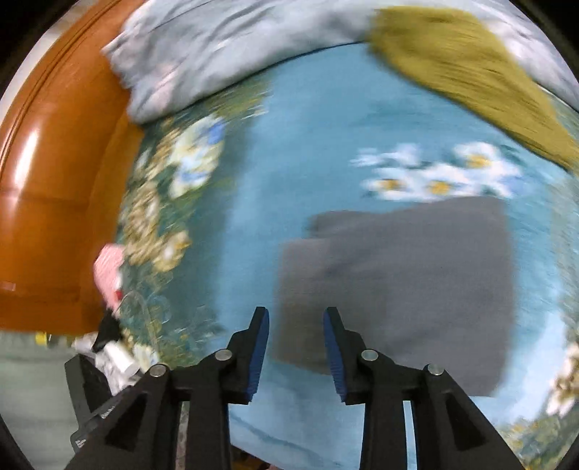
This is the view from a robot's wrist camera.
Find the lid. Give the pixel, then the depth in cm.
no lid in this image

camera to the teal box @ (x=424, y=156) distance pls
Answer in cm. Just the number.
not visible

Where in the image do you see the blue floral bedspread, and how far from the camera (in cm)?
(x=318, y=127), 30.1 centimeters

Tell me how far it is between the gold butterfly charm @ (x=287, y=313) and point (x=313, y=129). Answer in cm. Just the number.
not found

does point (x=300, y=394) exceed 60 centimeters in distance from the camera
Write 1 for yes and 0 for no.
0

